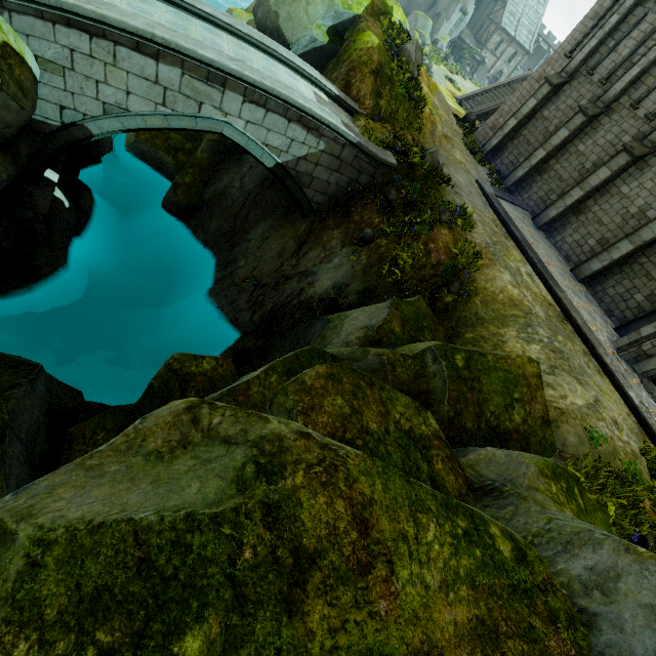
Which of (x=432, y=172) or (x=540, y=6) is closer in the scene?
(x=432, y=172)

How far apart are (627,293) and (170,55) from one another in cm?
1834

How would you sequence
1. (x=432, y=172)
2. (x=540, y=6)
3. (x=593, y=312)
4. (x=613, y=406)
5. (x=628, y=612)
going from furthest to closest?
(x=540, y=6), (x=593, y=312), (x=432, y=172), (x=613, y=406), (x=628, y=612)

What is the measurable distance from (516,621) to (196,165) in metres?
18.6

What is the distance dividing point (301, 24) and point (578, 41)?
1431cm

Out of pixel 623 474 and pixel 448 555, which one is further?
pixel 623 474

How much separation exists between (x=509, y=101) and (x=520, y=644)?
2475 centimetres

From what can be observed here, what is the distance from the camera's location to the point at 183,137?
17219 mm

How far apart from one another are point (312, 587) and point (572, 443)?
7.97 m

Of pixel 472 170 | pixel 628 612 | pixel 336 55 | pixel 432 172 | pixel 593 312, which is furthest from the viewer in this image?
pixel 472 170

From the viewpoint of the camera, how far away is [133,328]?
1437cm

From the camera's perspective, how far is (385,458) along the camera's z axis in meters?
4.52

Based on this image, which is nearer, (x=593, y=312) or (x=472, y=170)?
(x=593, y=312)

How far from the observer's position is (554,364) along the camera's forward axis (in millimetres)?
9500

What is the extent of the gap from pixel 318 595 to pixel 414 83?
1822cm

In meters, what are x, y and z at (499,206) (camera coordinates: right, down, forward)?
(7.83, -5.54, 14.95)

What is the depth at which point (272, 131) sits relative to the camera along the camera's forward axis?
10.3 meters

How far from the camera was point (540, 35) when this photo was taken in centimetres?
5850

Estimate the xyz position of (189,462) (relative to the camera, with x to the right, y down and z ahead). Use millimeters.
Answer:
(-1271, 1234, 3002)

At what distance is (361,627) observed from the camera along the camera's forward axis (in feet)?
7.58

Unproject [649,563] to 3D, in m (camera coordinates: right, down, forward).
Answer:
(3.04, 2.22, 3.10)

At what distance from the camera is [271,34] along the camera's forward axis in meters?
13.5

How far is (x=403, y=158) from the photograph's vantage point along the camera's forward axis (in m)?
12.9
